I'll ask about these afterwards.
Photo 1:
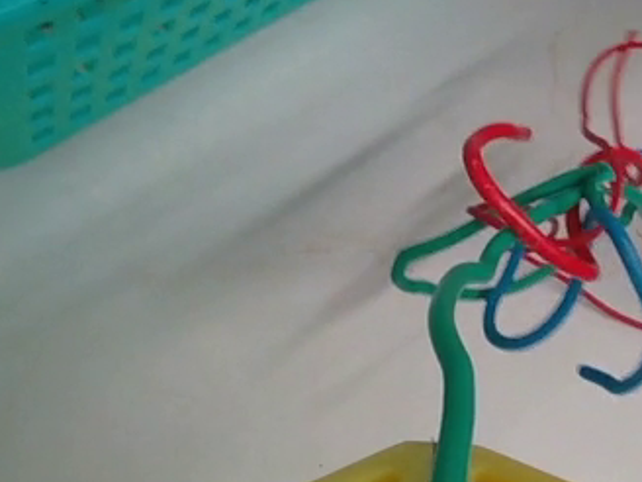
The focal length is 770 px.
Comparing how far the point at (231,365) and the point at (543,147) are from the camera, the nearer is the point at (231,365).
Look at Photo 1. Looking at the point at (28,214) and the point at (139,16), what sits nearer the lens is the point at (139,16).
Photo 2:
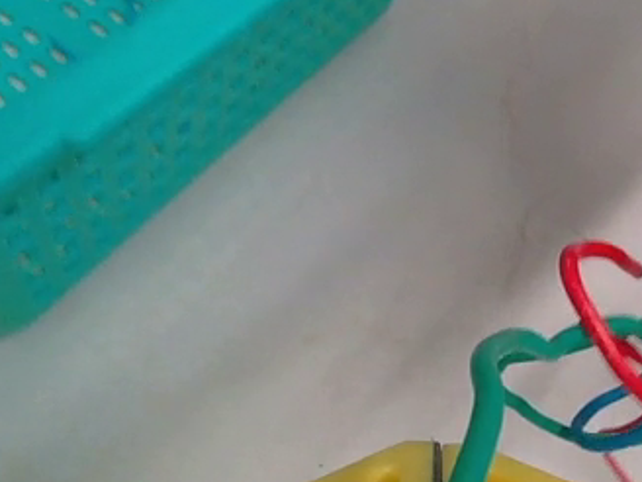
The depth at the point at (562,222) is 25 cm.
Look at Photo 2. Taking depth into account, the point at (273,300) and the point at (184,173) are 5 cm apart.
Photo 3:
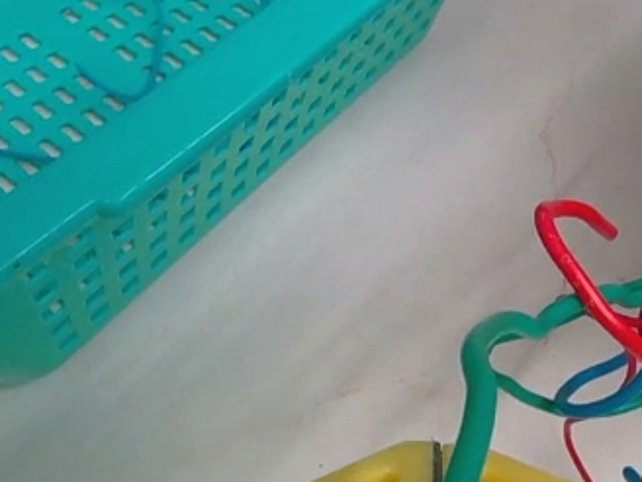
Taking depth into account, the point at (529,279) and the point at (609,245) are 3 cm apart.
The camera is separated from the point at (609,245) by 25 cm.
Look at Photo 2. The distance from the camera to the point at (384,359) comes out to 23 cm.
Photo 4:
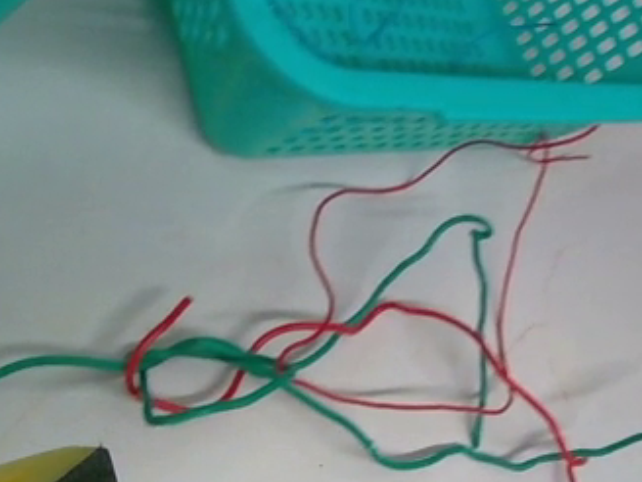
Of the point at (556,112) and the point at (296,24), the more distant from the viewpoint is the point at (296,24).
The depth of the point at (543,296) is 37 cm.
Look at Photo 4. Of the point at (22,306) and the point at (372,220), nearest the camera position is the point at (22,306).
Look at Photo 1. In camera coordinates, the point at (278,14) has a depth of 24 cm.
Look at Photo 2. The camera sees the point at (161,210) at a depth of 26 cm.
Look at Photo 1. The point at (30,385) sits 19 cm from the camera.
